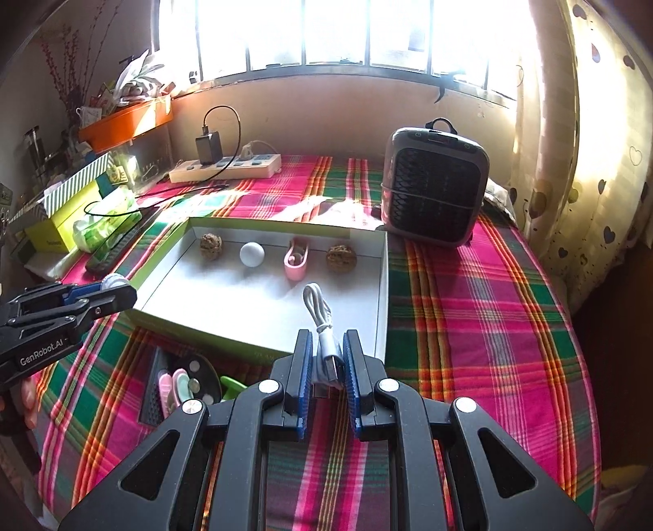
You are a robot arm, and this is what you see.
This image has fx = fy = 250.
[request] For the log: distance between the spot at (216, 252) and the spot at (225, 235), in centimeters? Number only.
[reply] 3.5
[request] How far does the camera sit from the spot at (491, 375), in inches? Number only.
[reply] 6.6
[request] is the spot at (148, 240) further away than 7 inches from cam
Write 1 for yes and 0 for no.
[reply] 1
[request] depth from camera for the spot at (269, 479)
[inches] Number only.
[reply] 4.7
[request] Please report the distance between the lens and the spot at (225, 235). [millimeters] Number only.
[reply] 288
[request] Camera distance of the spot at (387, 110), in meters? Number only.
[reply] 0.452
